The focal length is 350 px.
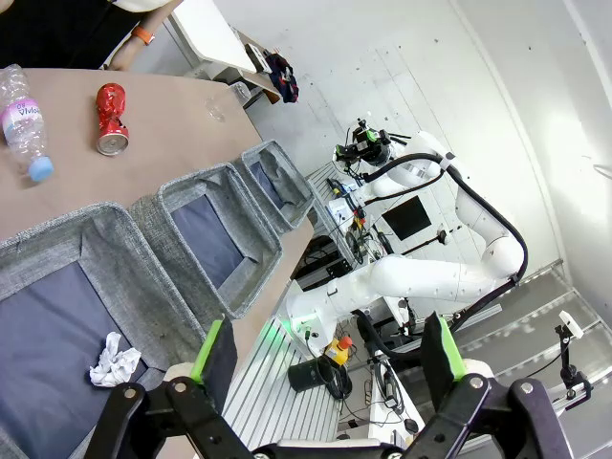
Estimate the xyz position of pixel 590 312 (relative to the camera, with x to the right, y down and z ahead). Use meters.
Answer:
(2.701, 0.747, 2.491)

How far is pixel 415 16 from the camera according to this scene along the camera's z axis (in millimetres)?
3018

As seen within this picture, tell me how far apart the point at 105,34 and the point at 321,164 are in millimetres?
3157

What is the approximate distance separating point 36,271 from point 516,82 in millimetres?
3771

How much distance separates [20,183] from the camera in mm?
314

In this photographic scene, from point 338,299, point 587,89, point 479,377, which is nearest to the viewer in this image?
point 479,377

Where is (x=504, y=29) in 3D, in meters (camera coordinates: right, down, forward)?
(1.827, -1.922, 2.480)

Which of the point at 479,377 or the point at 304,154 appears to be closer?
the point at 479,377

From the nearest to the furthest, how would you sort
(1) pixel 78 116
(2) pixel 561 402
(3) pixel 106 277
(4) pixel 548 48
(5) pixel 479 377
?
(5) pixel 479 377
(3) pixel 106 277
(1) pixel 78 116
(2) pixel 561 402
(4) pixel 548 48

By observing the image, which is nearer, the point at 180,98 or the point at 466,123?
the point at 180,98

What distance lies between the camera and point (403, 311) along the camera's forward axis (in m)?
2.354

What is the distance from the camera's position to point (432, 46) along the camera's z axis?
10.139 feet

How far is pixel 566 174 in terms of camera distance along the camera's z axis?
2.609 metres

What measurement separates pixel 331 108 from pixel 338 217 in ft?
5.642

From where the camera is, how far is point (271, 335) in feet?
3.073

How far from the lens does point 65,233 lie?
32.0cm

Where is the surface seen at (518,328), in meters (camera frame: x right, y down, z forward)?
(2.154, 0.967, 3.035)

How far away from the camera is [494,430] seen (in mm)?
87

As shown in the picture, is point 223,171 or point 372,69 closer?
point 223,171

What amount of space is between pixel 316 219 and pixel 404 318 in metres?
0.910

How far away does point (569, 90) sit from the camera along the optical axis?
203.4 cm

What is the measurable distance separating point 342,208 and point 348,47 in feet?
6.668

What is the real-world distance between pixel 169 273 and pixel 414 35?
11.856ft
